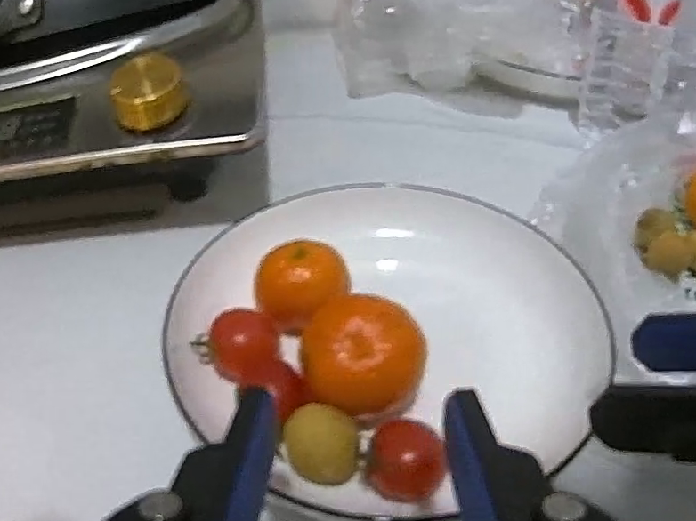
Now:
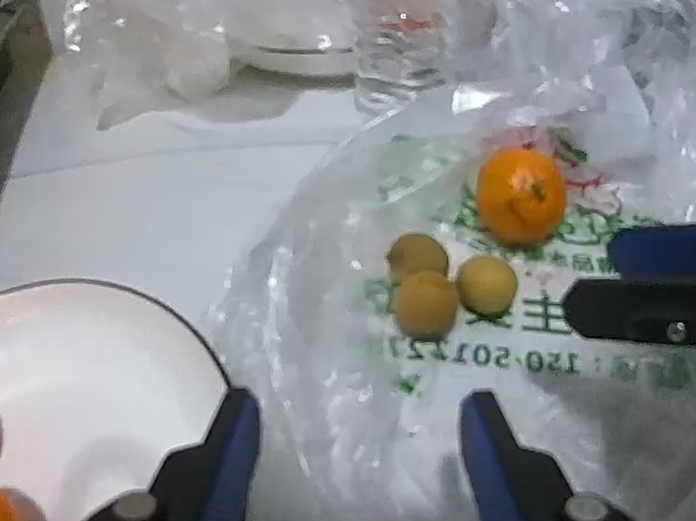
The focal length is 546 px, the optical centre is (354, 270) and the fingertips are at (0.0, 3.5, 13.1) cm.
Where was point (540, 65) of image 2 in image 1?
out of view
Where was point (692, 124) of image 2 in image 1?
out of view
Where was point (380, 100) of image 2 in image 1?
[588, 123]
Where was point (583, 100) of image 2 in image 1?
out of view
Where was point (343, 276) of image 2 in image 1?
[612, 228]
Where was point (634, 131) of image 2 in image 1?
out of view
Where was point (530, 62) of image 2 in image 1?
out of view
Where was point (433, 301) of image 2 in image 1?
[679, 250]
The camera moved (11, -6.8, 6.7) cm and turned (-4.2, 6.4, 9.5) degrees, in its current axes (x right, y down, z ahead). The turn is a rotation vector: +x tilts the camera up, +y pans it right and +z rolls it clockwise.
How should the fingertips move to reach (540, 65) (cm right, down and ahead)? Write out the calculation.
In image 1: out of view, so can't triangulate
Depth by eye ≈ 25.8 cm
Right of the camera ≈ 9.7 cm
Down from the camera ≈ -10.7 cm
Offset = (right, down, depth) - fingertips = (9.7, -10.7, 25.8) - (0.0, 3.5, 13.1) = (9.7, -14.2, 12.7) cm
Would the fingertips close on that exact spot? no
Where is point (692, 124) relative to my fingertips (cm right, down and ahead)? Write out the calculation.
In image 1: out of view, so can't triangulate
Depth by eye ≈ 25.9 cm
Right of the camera ≈ 19.2 cm
Down from the camera ≈ -8.3 cm
Offset = (right, down, depth) - fingertips = (19.2, -8.3, 25.9) - (0.0, 3.5, 13.1) = (19.2, -11.8, 12.8) cm
Would the fingertips close on that exact spot? no
